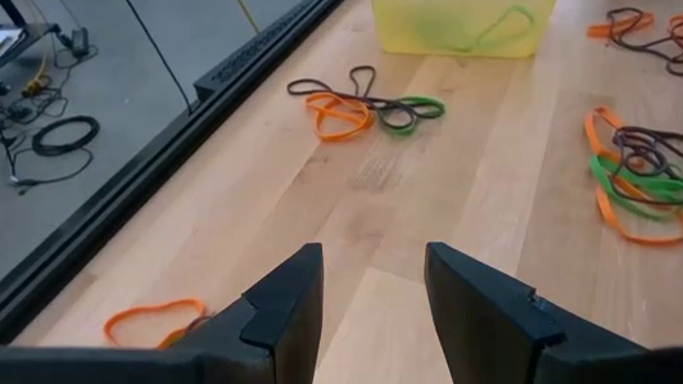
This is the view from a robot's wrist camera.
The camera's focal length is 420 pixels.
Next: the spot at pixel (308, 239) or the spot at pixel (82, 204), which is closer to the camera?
the spot at pixel (308, 239)
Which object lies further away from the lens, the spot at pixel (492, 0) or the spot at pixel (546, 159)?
It's the spot at pixel (492, 0).
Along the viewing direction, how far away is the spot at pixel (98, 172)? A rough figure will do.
Close to 1737 millimeters.
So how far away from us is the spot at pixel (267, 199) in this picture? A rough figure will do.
Looks like 350 millimeters.
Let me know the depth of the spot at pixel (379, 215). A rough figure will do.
Looks like 325 millimeters.
